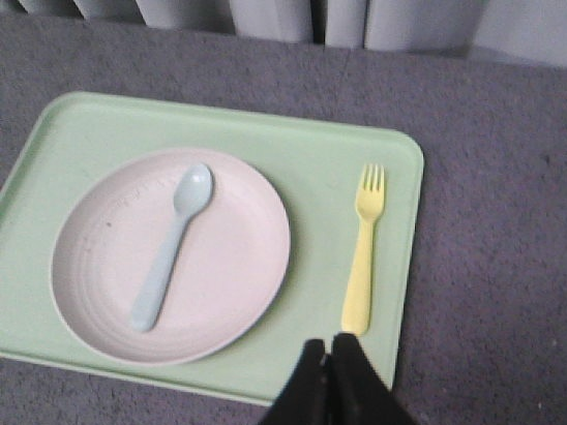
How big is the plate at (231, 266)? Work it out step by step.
Real size: about 19.4 cm
Edges: (70, 329), (272, 187)
Apparent size = sqrt((272 - 70)^2 + (329 - 187)^2) = 247 px
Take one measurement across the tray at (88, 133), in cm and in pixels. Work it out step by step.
Real size: about 26.3 cm
Edges: (184, 390), (220, 109)
Apparent size = sqrt((220 - 184)^2 + (390 - 109)^2) = 283 px
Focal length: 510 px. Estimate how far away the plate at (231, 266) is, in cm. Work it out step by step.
Distance = focal length * real size / apparent size = 510 * 19.4 / 247 = 40.1 cm
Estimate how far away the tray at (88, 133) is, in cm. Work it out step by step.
Distance = focal length * real size / apparent size = 510 * 26.3 / 283 = 47.4 cm
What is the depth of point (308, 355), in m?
0.103
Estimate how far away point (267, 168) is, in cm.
47.7
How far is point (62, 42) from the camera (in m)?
0.556
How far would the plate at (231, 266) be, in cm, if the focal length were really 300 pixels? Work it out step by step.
Distance = focal length * real size / apparent size = 300 * 19.4 / 247 = 23.6 cm
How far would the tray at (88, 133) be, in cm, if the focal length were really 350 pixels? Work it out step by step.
Distance = focal length * real size / apparent size = 350 * 26.3 / 283 = 32.5 cm
